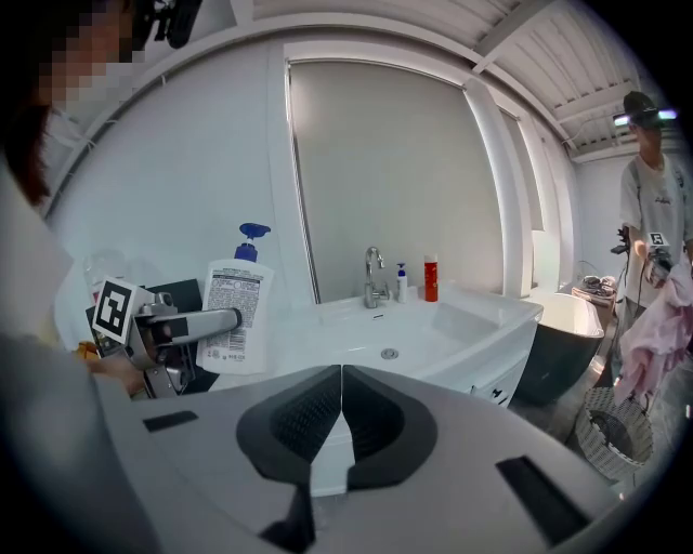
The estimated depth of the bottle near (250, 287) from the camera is 18 cm.
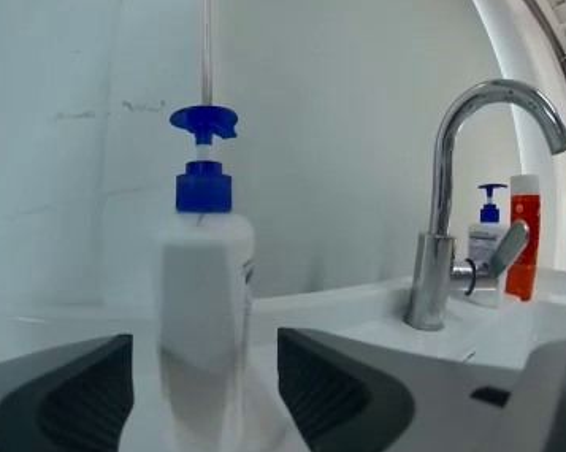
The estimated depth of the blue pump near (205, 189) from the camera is 11 cm.
